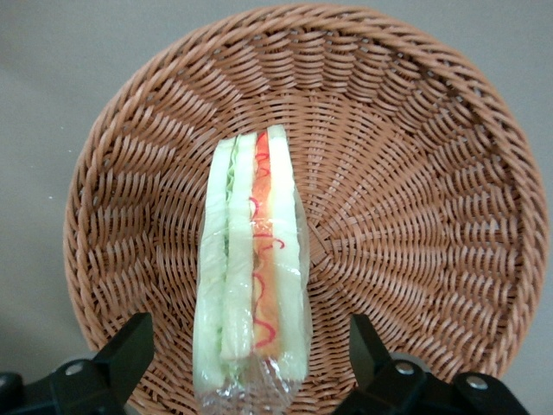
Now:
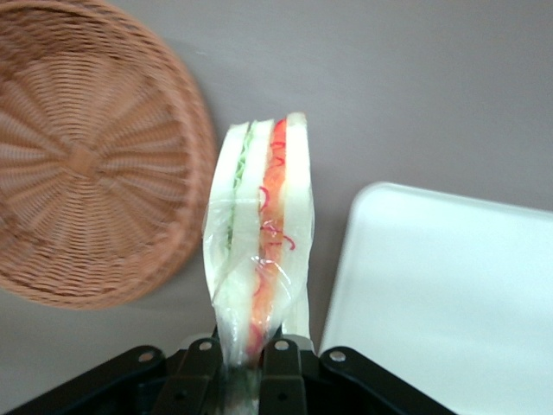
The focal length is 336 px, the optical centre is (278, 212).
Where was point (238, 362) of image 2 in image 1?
moved
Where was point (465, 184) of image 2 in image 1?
out of view
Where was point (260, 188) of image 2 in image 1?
moved
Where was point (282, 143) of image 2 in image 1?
moved
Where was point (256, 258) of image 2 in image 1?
moved
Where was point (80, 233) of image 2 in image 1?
hidden
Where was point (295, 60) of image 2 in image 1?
out of view
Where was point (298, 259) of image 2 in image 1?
moved
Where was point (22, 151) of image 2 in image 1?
hidden
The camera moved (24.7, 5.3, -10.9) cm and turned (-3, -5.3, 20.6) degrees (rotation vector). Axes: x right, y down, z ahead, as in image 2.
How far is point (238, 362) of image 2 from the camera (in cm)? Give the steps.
In image 1: it moved, so can't triangulate
Estimated depth: about 11.8 cm
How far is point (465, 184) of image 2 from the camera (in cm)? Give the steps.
In image 1: out of view, so can't triangulate
Estimated depth: about 35.7 cm
